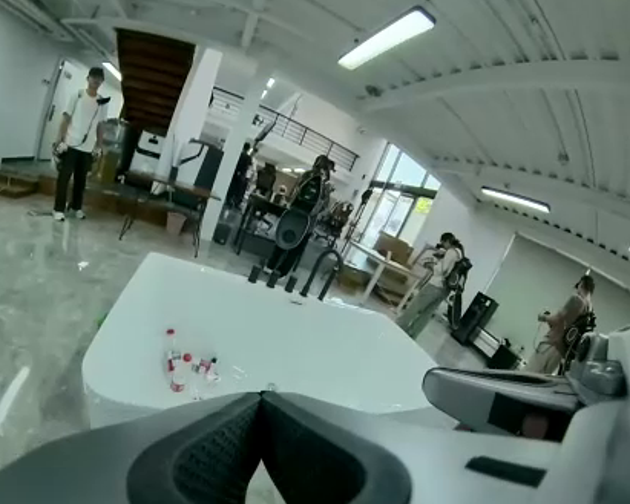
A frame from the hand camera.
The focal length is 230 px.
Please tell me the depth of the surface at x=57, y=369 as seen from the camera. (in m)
0.563 meters
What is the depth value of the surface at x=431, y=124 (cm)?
360.8 centimeters
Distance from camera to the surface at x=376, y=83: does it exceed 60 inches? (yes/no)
yes
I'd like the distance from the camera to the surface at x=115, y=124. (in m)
2.964 meters
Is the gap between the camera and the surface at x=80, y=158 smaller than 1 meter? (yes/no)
no
